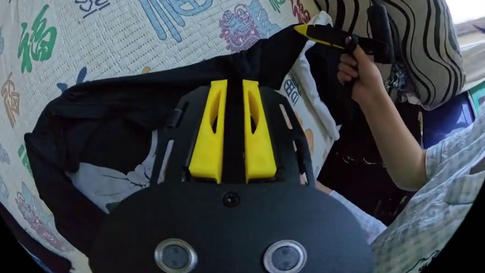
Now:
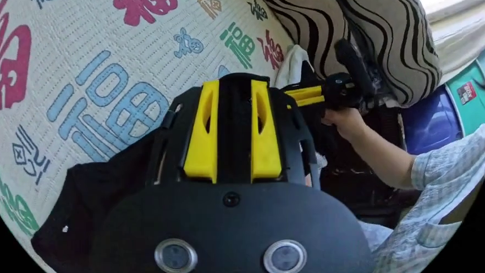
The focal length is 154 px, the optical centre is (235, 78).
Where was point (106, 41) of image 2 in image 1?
out of view
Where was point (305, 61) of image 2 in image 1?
[329, 24]
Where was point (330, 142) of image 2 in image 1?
[345, 107]
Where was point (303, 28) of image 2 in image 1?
[332, 2]
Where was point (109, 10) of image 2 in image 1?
out of view
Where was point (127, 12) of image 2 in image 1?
out of view
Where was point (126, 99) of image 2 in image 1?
out of view
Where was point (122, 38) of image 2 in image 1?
out of view
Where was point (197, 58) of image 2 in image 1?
out of view
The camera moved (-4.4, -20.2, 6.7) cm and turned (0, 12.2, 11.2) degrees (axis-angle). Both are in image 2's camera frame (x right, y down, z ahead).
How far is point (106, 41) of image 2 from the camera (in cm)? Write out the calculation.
Same point in image 1: out of view, so can't triangulate
Depth by eye ≈ 19.6 cm
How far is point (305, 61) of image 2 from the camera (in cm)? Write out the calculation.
Same point in image 1: (329, 24)
Lens distortion: too large to triangulate
Depth by eye ≈ 49.2 cm
